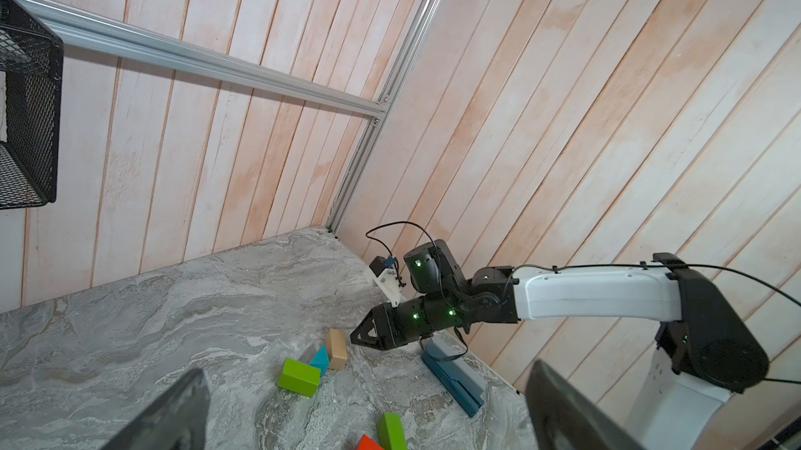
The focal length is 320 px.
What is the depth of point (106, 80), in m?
0.395
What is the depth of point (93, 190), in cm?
43.6
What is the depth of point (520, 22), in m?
0.760
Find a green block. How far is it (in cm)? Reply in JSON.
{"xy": [300, 377], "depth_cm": 49.5}
